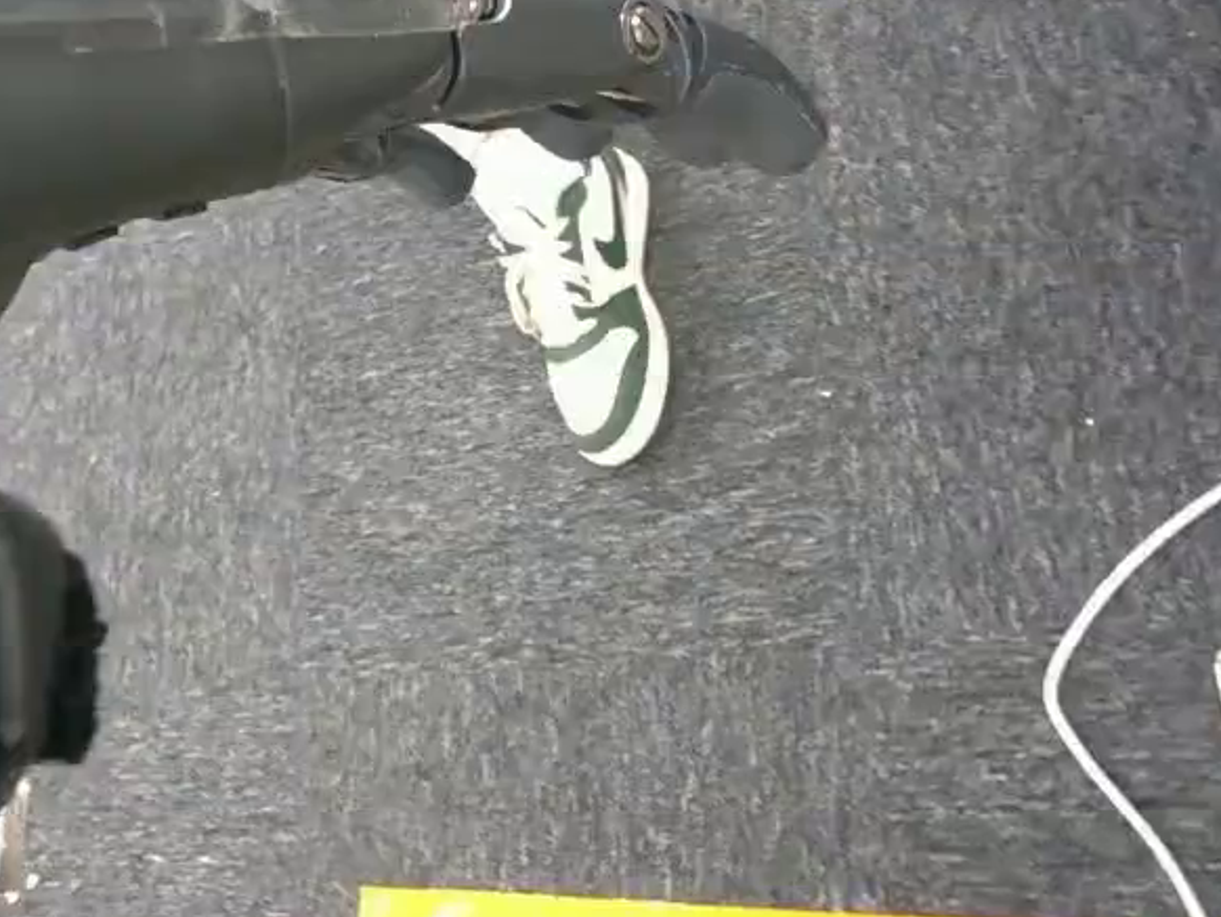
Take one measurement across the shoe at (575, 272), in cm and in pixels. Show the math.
True size ≈ 10.3 cm
Opposite edges: (510, 302), (644, 241)
Size in pixels = √((644 - 510)² + (302 - 241)²) = 147 px
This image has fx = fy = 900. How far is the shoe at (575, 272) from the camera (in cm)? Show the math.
Depth = focal length · true size / size in pixels = 900 · 10.3 / 147 = 63.1 cm
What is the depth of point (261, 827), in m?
0.728
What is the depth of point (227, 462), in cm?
82.6
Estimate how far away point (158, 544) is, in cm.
85.1
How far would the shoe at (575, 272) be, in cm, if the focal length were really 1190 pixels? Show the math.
Depth = focal length · true size / size in pixels = 1190 · 10.3 / 147 = 83.4 cm
